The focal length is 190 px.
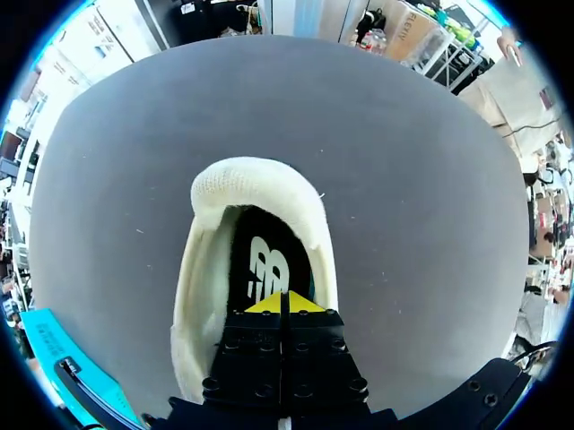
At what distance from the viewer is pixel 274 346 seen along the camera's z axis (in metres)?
0.07

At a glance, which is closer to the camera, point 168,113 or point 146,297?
point 146,297

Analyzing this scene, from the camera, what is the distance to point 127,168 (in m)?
0.18

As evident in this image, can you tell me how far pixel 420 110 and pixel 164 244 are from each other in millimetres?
381

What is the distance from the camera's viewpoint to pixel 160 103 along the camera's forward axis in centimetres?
18.9

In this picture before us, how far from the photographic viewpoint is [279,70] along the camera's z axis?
0.646 feet

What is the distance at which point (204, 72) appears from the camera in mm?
196

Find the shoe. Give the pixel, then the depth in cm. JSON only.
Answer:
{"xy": [198, 270], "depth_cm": 8.5}

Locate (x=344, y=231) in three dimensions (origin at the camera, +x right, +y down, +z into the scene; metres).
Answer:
(0.056, 0.012, 0.172)

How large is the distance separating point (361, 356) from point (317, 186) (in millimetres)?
190

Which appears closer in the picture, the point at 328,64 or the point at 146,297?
the point at 146,297

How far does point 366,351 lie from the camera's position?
15.6cm

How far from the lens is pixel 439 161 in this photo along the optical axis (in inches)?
7.35

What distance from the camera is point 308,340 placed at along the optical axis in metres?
0.07

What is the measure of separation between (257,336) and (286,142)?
0.561 feet

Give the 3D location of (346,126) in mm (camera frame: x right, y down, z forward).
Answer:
(69, -104, 187)

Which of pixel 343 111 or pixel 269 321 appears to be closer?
pixel 269 321

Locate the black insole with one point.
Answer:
[266, 260]

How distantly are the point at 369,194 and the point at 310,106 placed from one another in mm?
120
